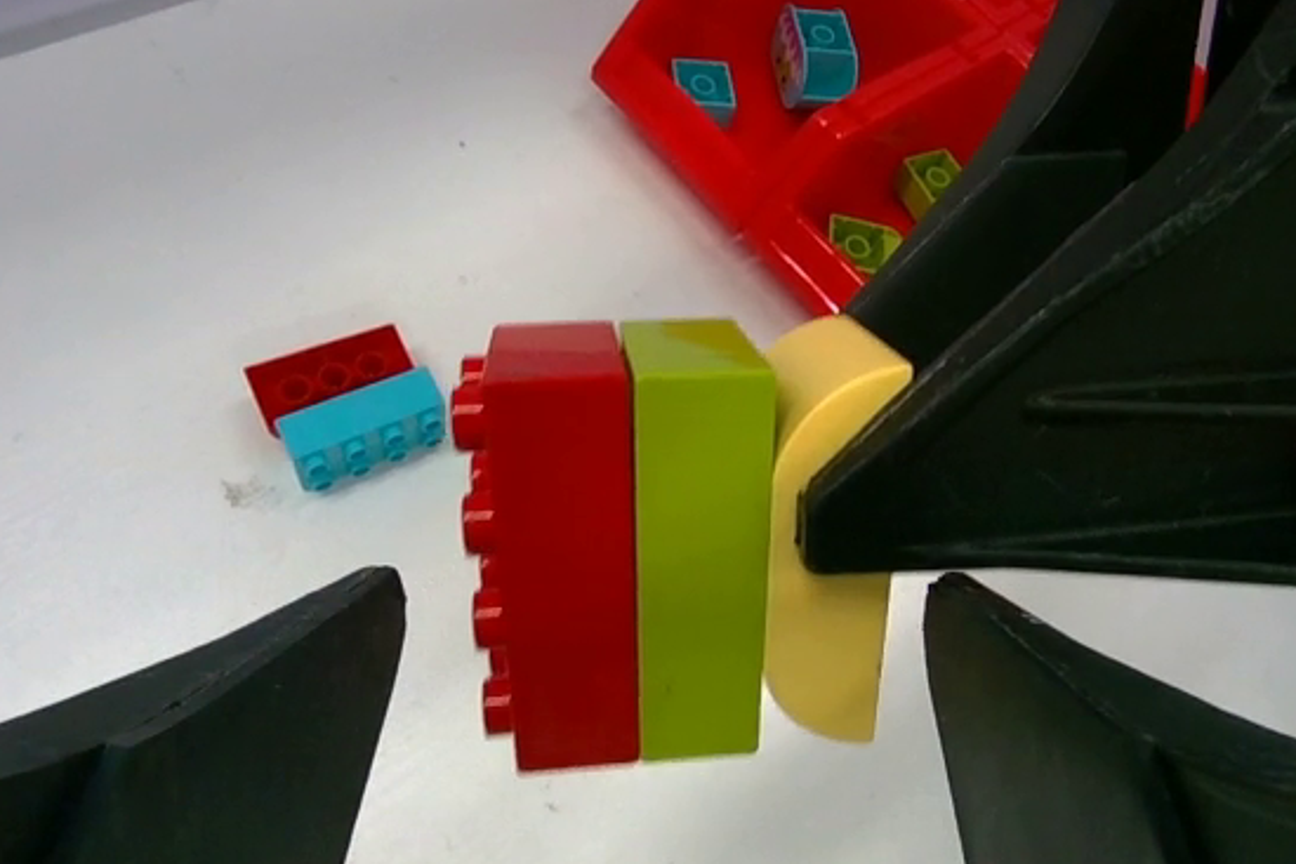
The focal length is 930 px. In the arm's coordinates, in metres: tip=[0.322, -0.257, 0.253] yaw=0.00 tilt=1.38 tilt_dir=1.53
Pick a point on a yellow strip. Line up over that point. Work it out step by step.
Yellow strip: pixel (837, 375)
Where the gripper would land: (656, 589)
Gap right in the image ≈ 0.018 m
Gap up in the image ≈ 0.019 m
Image right, in the arm's axes = (cos(yaw), sin(yaw)) = (cos(0.00), sin(0.00)) = (1.000, 0.000)
Image up, in the arm's axes = (-sin(yaw), cos(yaw)) = (0.000, 1.000)
Move = gap right × image right + gap up × image up = 0.018 × (1.000, 0.000) + 0.019 × (0.000, 1.000) = (0.018, 0.019) m
Goal = tip + move = (0.322, -0.257) + (0.018, 0.019) = (0.340, -0.238) m
Distance to move = √(0.018² + 0.019²) = 0.026 m
Lined up before the move (within 0.02 m)? 0.026 ≥ 0.02, so no
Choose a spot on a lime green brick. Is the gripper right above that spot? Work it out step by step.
Lime green brick: pixel (703, 387)
Where the gripper would land: (656, 589)
Gap right in the image ≈ -0.002 m
Gap up in the image ≈ 0.012 m
Image right, in the arm's axes = (cos(yaw), sin(yaw)) = (cos(0.00), sin(0.00)) = (1.000, 0.000)
Image up, in the arm's axes = (-sin(yaw), cos(yaw)) = (0.000, 1.000)
Move = gap right × image right + gap up × image up = -0.002 × (1.000, 0.000) + 0.012 × (0.000, 1.000) = (-0.002, 0.012) m
Goal = tip + move = (0.322, -0.257) + (-0.002, 0.012) = (0.320, -0.245) m
Distance to move = √((-0.002)² + 0.012²) = 0.012 m
Lined up (within 0.02 m)? 0.012 < 0.02, so yes
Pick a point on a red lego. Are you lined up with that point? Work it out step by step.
Red lego: pixel (540, 406)
Where the gripper would land: (656, 589)
Gap right in the image ≈ -0.022 m
Gap up in the image ≈ 0.009 m
Image right, in the arm's axes = (cos(yaw), sin(yaw)) = (cos(0.00), sin(0.00)) = (1.000, 0.000)
Image up, in the arm's axes = (-sin(yaw), cos(yaw)) = (0.000, 1.000)
Move = gap right × image right + gap up × image up = -0.022 × (1.000, 0.000) + 0.009 × (0.000, 1.000) = (-0.022, 0.009) m
Goal = tip + move = (0.322, -0.257) + (-0.022, 0.009) = (0.300, -0.248) m
Distance to move = √((-0.022)² + 0.009²) = 0.024 m
Lined up (within 0.02 m)? 0.024 ≥ 0.02, so no
